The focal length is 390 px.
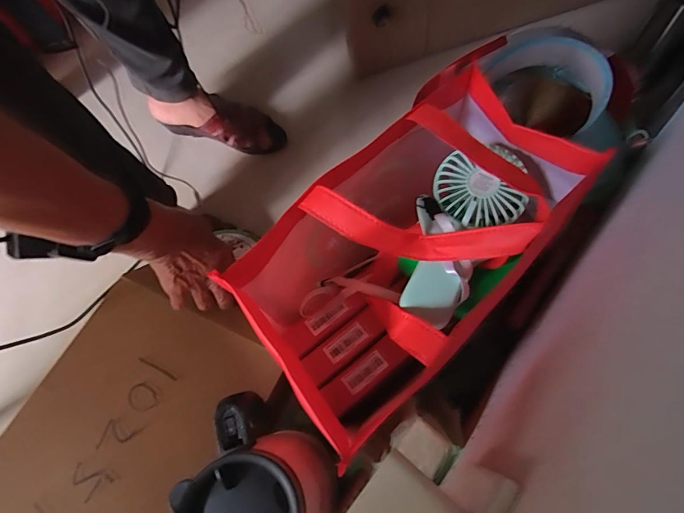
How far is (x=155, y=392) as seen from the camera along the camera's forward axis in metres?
0.472

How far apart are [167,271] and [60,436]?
0.231 metres

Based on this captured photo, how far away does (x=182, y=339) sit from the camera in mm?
489

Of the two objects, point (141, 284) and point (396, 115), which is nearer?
point (141, 284)

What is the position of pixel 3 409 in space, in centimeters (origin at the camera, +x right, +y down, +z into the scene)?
(-48.7, 22.2, 60.8)

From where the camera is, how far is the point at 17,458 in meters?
0.464

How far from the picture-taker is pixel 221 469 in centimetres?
28.0

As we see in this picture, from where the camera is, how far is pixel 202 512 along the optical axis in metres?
0.273

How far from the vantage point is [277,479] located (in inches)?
10.92

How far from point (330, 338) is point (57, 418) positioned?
1.103 feet

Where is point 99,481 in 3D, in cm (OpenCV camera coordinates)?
(-26.0, 24.4, 44.4)

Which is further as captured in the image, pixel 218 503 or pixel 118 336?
pixel 118 336

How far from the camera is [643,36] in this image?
623 millimetres

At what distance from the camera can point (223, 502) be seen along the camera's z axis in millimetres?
274

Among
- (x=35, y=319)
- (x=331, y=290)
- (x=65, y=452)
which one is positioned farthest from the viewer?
(x=35, y=319)

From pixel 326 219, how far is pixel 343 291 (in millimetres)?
131

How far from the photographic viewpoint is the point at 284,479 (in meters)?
0.277

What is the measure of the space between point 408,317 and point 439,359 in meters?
0.047

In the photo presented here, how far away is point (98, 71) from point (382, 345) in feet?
2.041

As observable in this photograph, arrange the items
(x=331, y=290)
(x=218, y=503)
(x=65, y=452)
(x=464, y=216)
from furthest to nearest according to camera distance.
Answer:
(x=65, y=452), (x=331, y=290), (x=464, y=216), (x=218, y=503)

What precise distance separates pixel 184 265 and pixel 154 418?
0.597ft

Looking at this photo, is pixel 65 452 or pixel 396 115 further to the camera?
pixel 396 115

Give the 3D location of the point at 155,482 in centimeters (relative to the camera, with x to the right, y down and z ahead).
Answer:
(-19.7, 24.3, 43.4)
